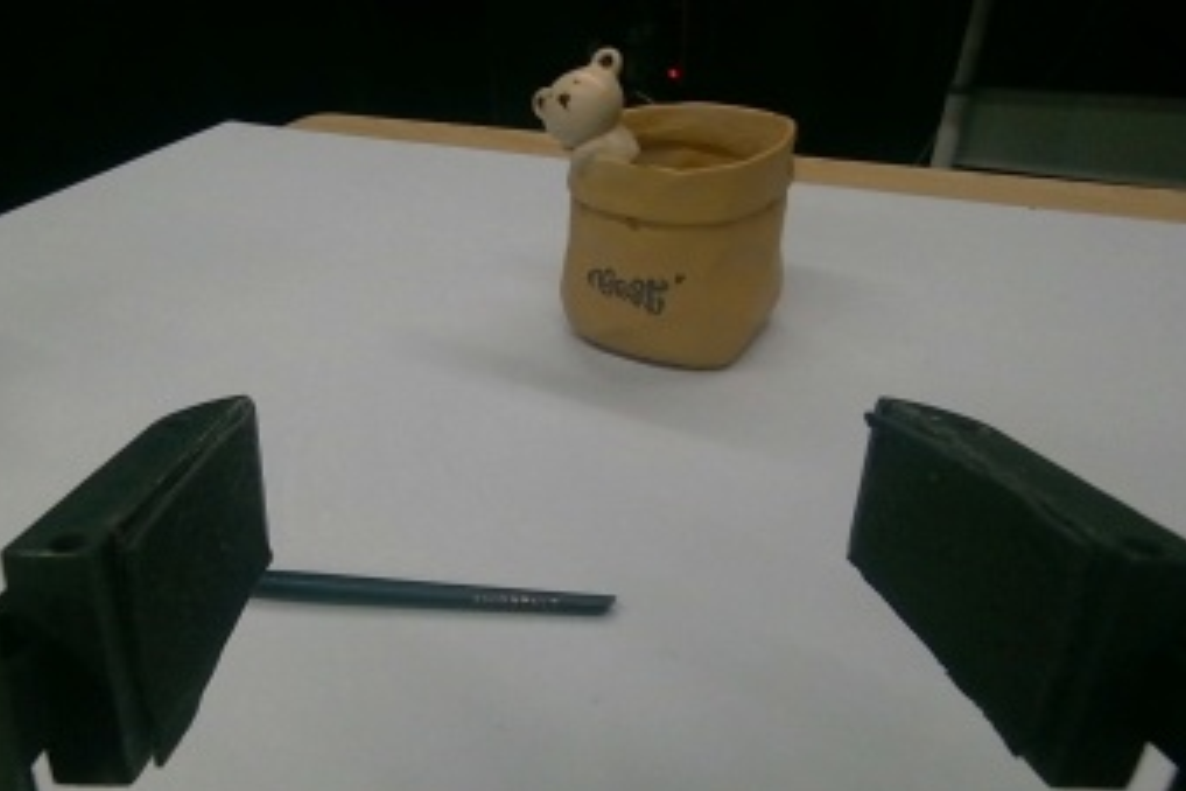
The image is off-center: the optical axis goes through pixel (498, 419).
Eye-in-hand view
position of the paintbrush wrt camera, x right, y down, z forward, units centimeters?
(-1.7, 4.8, 20.9)
